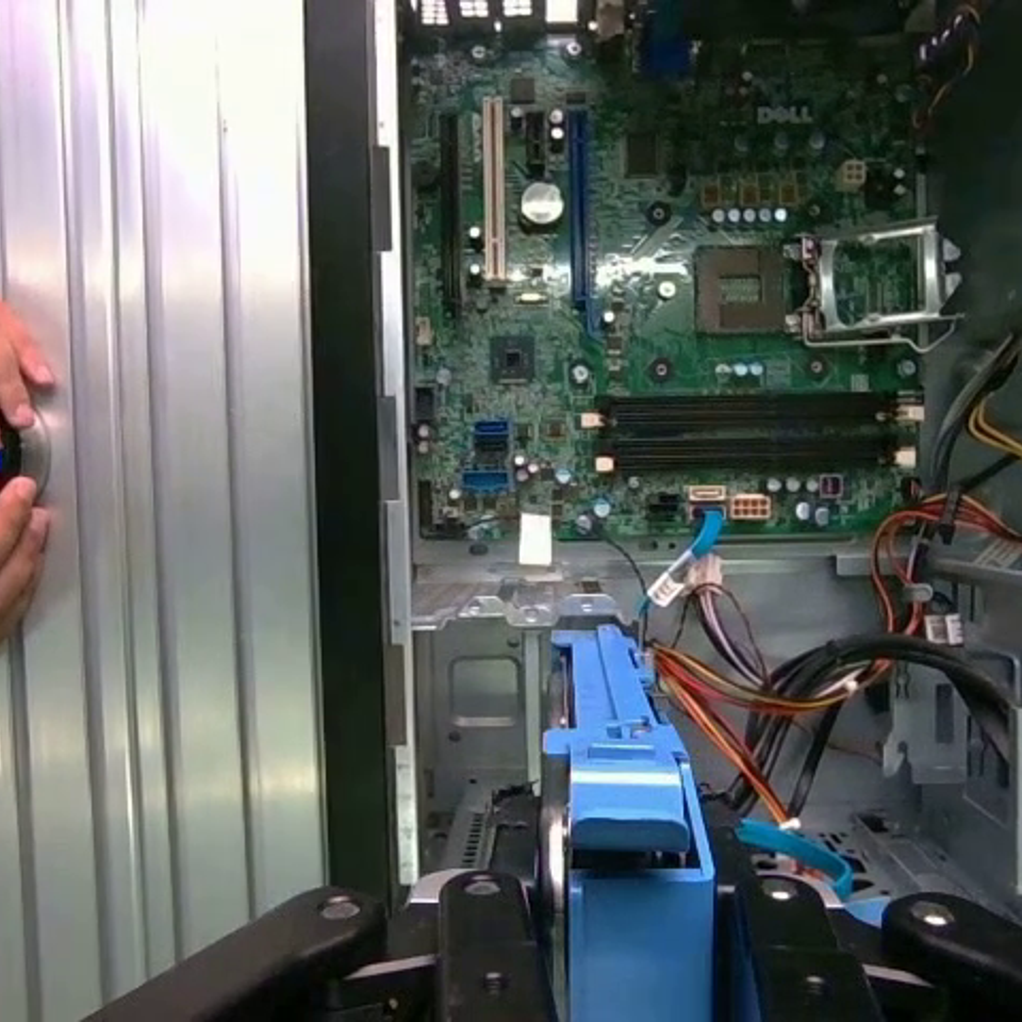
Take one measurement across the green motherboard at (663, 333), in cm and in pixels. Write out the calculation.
Physical size ≈ 22.1 cm
Edges: (663, 77), (663, 535)
Size in the image = 535 - 77 = 458 px
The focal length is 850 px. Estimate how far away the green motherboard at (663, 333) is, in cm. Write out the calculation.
Distance from the camera = focal length · physical size / size in the image = 850 · 22.1 / 458 = 41.0 cm
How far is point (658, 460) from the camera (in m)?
0.404
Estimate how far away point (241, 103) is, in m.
0.421
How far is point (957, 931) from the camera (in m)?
0.103
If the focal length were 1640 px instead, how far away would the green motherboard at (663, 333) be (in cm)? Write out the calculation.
Distance from the camera = focal length · physical size / size in the image = 1640 · 22.1 / 458 = 79.1 cm
